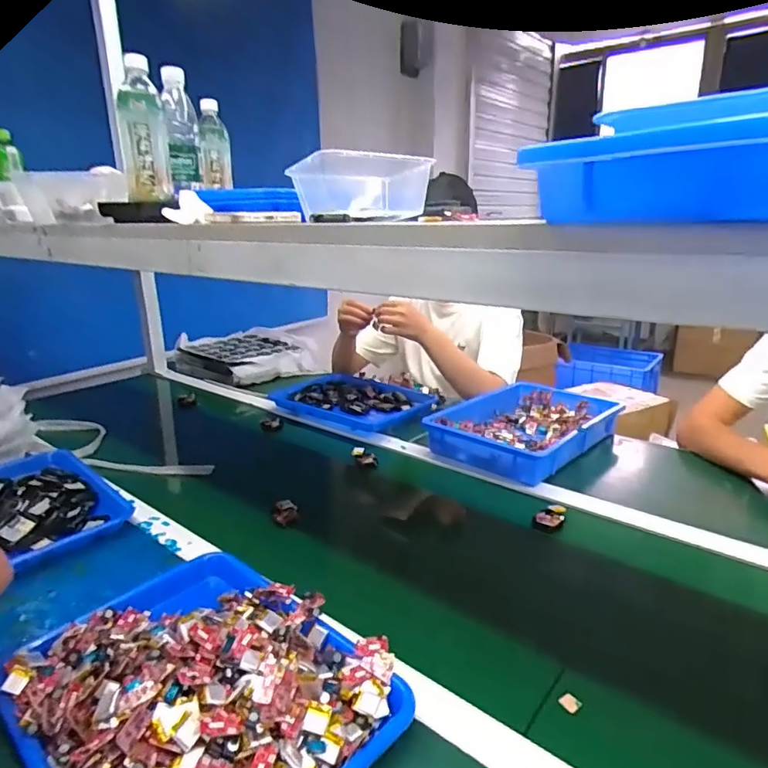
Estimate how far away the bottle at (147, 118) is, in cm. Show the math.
Opposite edges: (132, 52), (149, 201)
Physical size: about 21.7 cm
Size in pixels = sqrt((149 - 132)^2 + (201 - 52)^2) = 150 px
Focal length: about 540 px
Distance from the camera = focal length * physical size / size in pixels = 540 * 21.7 / 150 = 78.1 cm
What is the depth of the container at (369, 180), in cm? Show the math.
Opposite edges: (285, 172), (433, 172)
Physical size: about 18.3 cm
Size in pixels = 433 - 285 = 148 px
Distance from the camera = focal length * physical size / size in pixels = 540 * 18.3 / 148 = 66.8 cm
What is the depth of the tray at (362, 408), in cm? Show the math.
Opposite edges: (273, 391), (425, 416)
Physical size: about 35.4 cm
Size in pixels = sqrt((425 - 273)^2 + (416 - 391)^2) = 154 px
Distance from the camera = focal length * physical size / size in pixels = 540 * 35.4 / 154 = 124.1 cm
